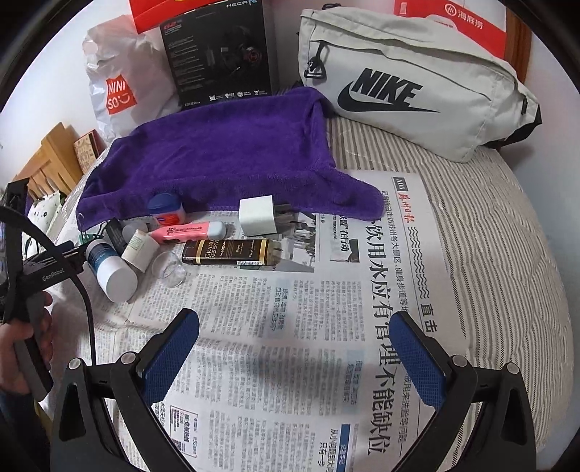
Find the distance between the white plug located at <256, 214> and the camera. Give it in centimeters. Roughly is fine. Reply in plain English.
Measured from the camera, the white plug located at <256, 214> is 18 centimeters away.
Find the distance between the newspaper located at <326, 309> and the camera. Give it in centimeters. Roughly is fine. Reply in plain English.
Measured from the camera, the newspaper located at <326, 309> is 15 centimeters away.
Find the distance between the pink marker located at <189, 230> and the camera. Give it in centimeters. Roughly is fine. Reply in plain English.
Measured from the camera, the pink marker located at <189, 230> is 19 centimeters away.
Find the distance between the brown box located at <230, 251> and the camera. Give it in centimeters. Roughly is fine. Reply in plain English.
Measured from the camera, the brown box located at <230, 251> is 18 centimeters away.
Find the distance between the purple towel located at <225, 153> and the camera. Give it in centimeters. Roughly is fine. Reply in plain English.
Measured from the camera, the purple towel located at <225, 153> is 26 centimeters away.
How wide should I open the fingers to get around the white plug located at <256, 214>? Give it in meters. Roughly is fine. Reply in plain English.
The width of the white plug located at <256, 214> is 0.03 meters.
